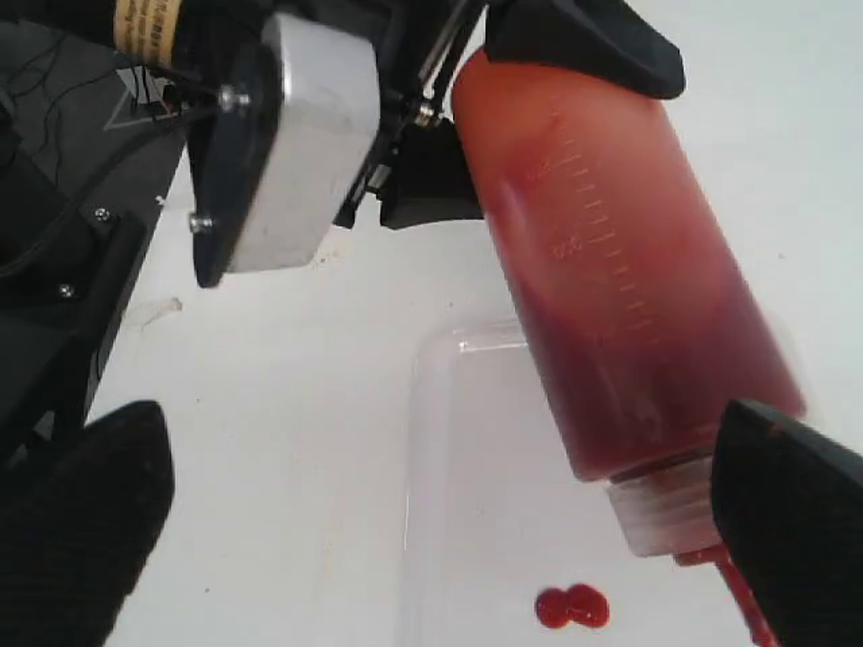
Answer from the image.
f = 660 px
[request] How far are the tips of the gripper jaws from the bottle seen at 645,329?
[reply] 57 millimeters.
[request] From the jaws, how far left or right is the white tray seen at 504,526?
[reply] Right 36 millimeters.
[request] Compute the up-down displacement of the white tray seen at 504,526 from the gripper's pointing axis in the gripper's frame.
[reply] Down 140 millimeters.
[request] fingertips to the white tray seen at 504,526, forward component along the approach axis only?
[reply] 158 millimeters.
